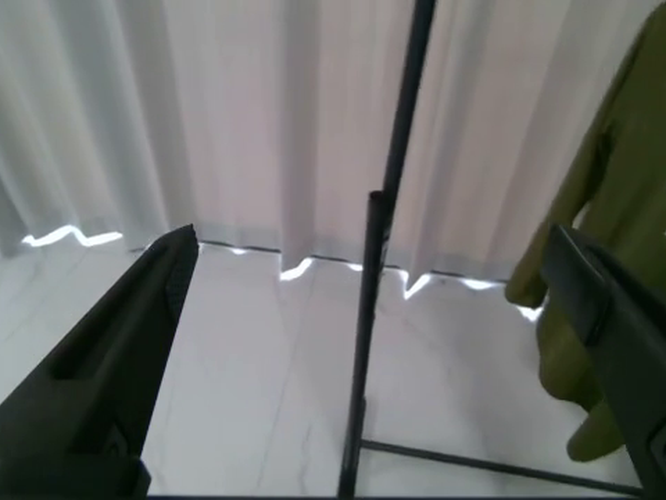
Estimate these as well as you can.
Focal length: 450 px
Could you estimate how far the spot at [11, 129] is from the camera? 133 centimetres
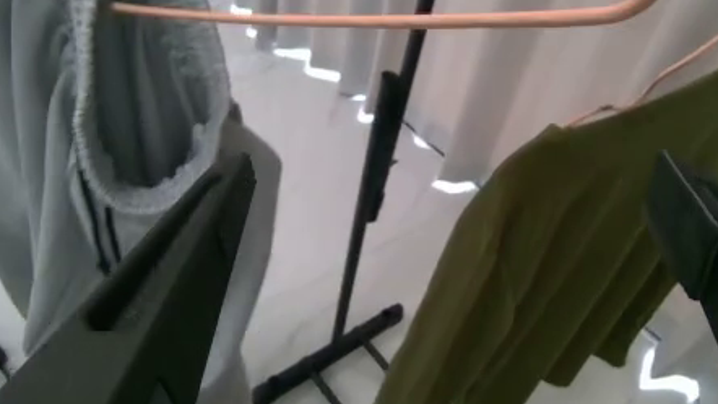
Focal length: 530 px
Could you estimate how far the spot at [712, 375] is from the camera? 118 centimetres
